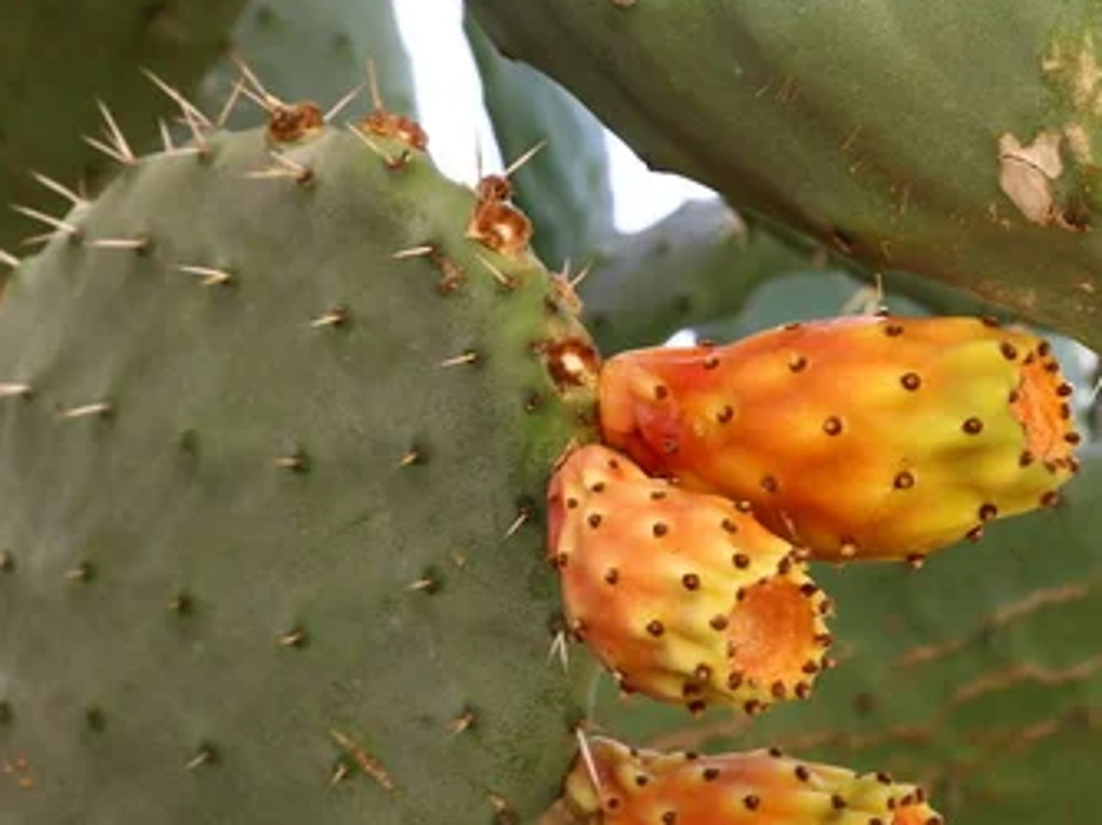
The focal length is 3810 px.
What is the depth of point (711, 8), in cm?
62.2
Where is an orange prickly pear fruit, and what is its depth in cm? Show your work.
Position in the image: (852, 427)
Endpoints: (602, 417), (1077, 440)
Apparent size = √((1077 - 602)² + (440 - 417)²) = 476 px
Real size ≈ 8.0 cm
Depth = focal length × real size / apparent size = 3810 × 8.0 / 476 = 64.0 cm
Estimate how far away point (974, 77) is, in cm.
60.3
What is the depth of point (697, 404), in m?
0.66
